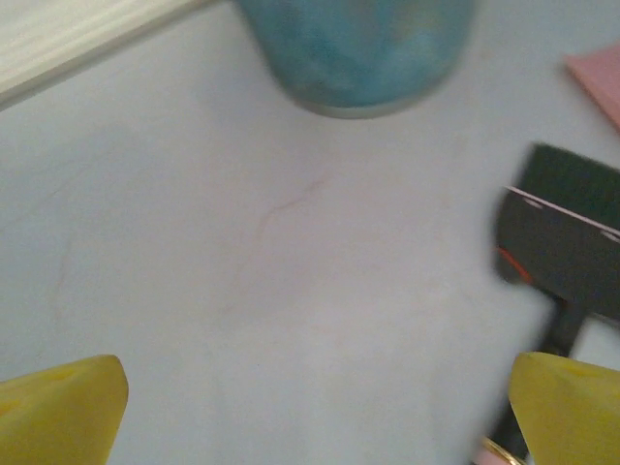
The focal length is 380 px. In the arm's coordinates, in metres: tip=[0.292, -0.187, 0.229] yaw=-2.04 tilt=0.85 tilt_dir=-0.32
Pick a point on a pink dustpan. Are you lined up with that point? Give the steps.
Pink dustpan: pixel (595, 70)
Spot straight below the gripper: (365, 382)
Error right in the picture ≈ 0.217 m
Error up in the picture ≈ 0.249 m
Picture right, in the arm's axes = (cos(yaw), sin(yaw)) = (cos(-2.04), sin(-2.04)) = (-0.452, -0.892)
Picture up, in the arm's axes = (-sin(yaw), cos(yaw)) = (0.892, -0.452)
Move = error right * picture right + error up * picture up = 0.217 * (-0.452, -0.892) + 0.249 * (0.892, -0.452) = (0.124, -0.306) m
New position = tip + move = (0.292, -0.187) + (0.124, -0.306) = (0.416, -0.493) m
Length of the move = sqrt(0.124^2 + (-0.306)^2) = 0.330 m
Lined up (within 0.02 m)? 0.330 >= 0.02, so no
